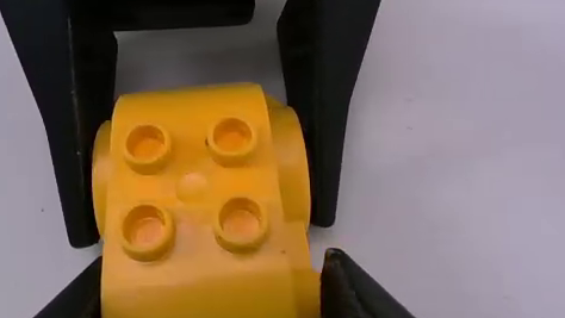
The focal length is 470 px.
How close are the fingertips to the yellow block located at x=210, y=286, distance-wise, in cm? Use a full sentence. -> The yellow block is located 0.8 centimetres from the end effector's fingertips.
